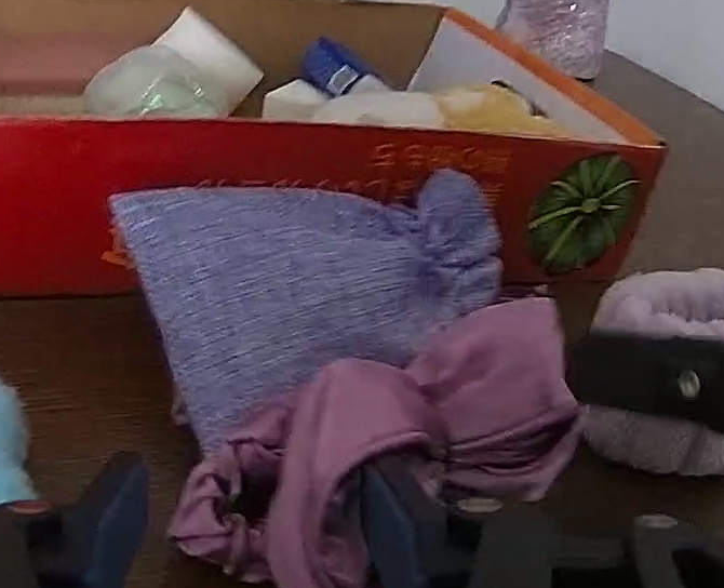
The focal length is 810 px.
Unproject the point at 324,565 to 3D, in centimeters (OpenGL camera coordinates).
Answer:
(-0.7, -5.4, -15.5)

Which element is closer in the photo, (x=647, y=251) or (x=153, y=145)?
(x=153, y=145)

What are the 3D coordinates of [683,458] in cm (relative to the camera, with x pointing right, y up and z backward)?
(10.8, -5.5, -25.1)

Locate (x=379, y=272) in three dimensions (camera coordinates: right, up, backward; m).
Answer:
(0.006, 0.006, -0.252)

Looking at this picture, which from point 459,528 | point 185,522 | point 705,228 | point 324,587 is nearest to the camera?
point 459,528

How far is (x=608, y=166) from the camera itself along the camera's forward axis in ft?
1.08

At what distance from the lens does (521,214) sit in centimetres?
32.7

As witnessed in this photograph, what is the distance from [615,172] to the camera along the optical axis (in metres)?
0.33

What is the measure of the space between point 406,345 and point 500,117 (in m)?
0.16

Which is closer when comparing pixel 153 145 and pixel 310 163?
pixel 153 145

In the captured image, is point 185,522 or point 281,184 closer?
point 185,522

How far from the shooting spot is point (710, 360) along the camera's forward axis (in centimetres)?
19.2

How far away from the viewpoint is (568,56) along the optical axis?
27.74 inches

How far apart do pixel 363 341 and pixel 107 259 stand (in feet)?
0.33

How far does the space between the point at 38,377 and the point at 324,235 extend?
0.332 ft

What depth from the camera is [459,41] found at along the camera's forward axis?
19.33 inches

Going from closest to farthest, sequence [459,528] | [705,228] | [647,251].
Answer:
1. [459,528]
2. [647,251]
3. [705,228]

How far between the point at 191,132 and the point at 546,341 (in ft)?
0.43

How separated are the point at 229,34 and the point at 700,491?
36.3 cm

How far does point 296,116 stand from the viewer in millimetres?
438

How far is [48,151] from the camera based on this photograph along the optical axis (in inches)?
9.55

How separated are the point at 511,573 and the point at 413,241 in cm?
19.7

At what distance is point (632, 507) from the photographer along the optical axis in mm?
244
